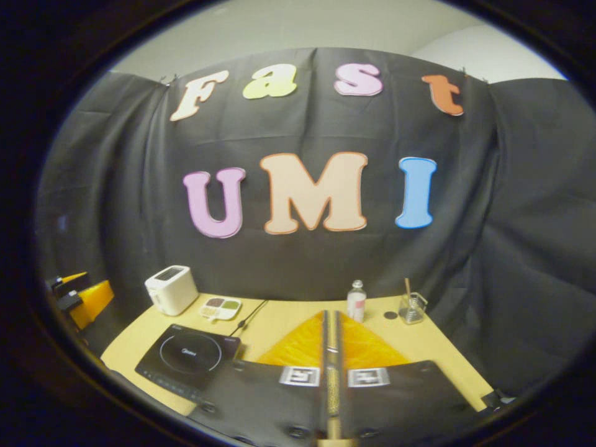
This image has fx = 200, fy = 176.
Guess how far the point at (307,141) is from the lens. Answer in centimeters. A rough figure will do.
66 centimeters.
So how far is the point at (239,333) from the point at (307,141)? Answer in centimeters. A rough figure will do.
81 centimeters.
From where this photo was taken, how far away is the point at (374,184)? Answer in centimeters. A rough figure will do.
67 centimeters.
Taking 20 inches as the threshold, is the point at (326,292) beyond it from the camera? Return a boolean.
True
